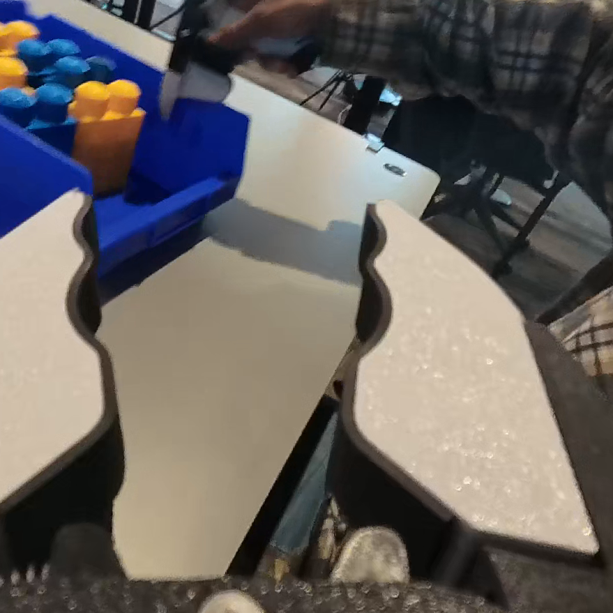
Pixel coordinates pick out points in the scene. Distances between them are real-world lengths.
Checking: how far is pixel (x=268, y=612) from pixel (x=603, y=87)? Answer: approx. 49.4 centimeters
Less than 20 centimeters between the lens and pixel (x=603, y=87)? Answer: no
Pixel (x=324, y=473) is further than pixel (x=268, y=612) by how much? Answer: approx. 33.0 centimeters
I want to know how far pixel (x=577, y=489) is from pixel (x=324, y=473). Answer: approx. 32.3 centimeters
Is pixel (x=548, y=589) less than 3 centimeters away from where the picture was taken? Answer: no
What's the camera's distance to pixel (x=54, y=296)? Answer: approx. 8.8 centimeters
